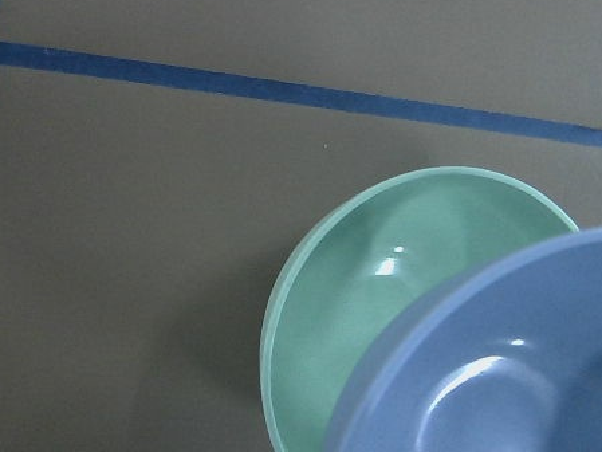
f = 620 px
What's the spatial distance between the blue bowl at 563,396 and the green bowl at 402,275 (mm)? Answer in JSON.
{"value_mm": 87}

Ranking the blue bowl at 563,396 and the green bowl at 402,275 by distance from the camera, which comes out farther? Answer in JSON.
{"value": "green bowl"}

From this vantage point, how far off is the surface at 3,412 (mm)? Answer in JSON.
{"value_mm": 259}

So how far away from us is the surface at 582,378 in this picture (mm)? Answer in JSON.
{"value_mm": 210}

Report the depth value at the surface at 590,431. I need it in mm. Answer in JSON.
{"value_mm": 210}

